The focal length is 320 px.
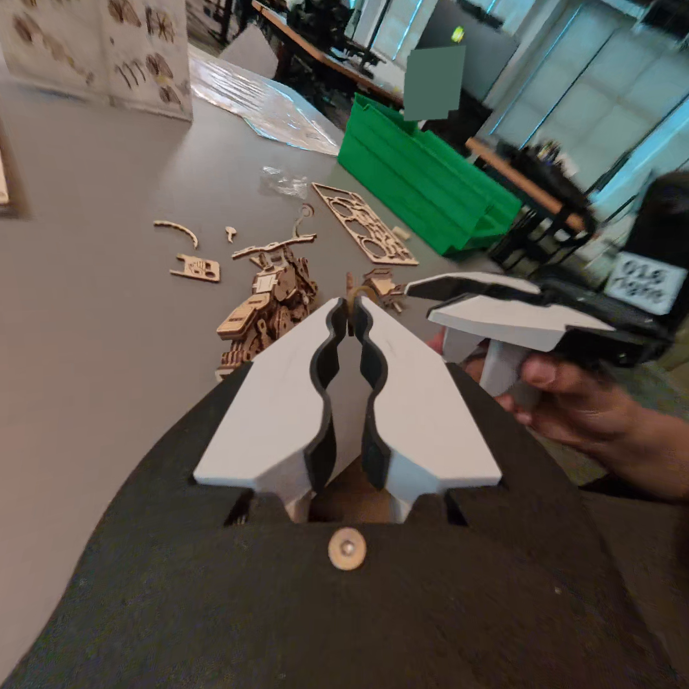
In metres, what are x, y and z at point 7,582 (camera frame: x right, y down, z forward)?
(-0.111, 0.078, 0.111)

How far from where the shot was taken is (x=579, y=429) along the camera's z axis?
22.3 cm

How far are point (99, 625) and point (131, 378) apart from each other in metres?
0.147

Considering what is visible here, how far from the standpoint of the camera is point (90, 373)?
16.1cm

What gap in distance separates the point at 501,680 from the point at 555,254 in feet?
9.887

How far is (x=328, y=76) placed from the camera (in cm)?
206.1

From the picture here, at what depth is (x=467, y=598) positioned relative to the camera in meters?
0.046

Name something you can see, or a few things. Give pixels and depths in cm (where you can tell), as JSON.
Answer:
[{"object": "smaller wooden sub-assembly", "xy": [383, 287], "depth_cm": 32.1}, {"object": "green bin", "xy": [420, 197], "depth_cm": 47.5}, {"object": "upright printed sheet", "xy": [90, 30], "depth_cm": 29.4}, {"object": "wooden motorbike model", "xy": [269, 307], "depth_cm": 18.8}, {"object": "thin wooden gear wheel", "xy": [350, 319]}]

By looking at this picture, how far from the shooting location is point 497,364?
0.561ft

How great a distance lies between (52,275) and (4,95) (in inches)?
8.52

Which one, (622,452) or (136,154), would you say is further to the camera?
(136,154)

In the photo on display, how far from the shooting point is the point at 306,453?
7.0cm

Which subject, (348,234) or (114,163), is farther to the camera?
(348,234)

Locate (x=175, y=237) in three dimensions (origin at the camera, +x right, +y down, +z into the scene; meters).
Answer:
(-0.132, -0.085, 0.248)

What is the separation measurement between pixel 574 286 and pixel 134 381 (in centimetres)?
28.8

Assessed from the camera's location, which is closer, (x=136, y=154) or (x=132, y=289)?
(x=132, y=289)

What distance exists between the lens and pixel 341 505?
0.582ft

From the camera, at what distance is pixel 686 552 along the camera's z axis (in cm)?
20.2
